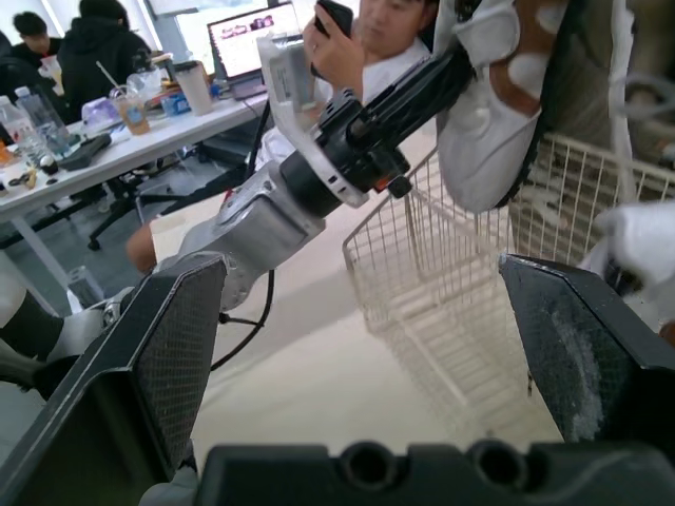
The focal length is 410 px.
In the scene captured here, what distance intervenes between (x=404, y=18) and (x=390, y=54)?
79mm

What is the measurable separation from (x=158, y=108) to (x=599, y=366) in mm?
1590

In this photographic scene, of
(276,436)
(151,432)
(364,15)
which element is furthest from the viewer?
(364,15)

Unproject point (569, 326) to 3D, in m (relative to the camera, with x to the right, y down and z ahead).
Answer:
(0.041, 0.013, 0.073)

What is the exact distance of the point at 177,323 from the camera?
2.86 inches

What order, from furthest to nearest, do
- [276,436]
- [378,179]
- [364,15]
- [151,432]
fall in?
[364,15] → [276,436] → [378,179] → [151,432]

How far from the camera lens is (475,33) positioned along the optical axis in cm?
20.5

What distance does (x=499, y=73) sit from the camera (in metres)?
0.216

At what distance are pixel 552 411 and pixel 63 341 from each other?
1.244ft

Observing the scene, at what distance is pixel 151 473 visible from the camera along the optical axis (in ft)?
0.222

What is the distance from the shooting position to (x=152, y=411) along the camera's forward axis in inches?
2.50

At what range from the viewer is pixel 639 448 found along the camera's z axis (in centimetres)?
4.9

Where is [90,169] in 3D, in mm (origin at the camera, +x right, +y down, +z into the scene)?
(-667, -228, 1096)

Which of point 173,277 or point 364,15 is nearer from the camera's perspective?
point 173,277

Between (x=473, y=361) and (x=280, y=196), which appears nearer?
(x=280, y=196)

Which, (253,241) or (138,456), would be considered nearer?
(138,456)

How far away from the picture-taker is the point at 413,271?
0.463m

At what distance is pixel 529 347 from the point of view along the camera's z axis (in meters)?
0.088

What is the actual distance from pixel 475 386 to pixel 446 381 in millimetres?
23

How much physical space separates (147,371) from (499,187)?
0.248 metres

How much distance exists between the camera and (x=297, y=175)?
9.96 inches

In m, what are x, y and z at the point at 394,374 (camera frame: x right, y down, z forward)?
(0.050, 0.107, 0.363)

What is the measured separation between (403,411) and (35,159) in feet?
4.250
